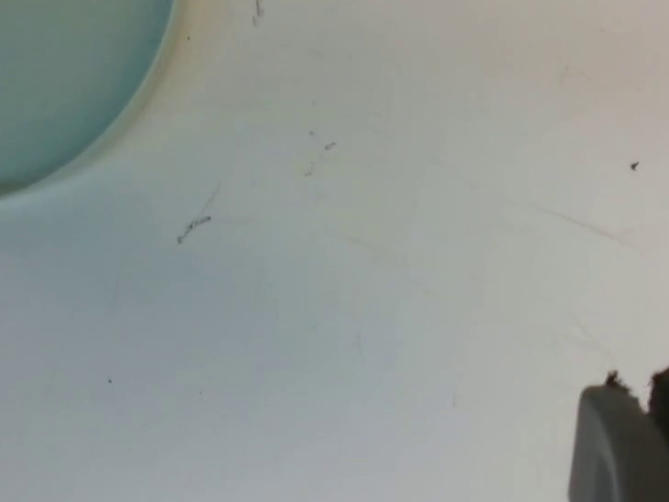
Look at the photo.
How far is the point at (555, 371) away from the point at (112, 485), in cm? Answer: Roughly 17.6 cm.
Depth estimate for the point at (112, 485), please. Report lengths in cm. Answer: Roughly 32.7 cm.
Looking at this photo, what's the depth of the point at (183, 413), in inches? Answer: Roughly 12.7 in.
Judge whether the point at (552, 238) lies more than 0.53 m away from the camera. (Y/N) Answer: N.
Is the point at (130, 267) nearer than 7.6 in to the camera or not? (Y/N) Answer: N.
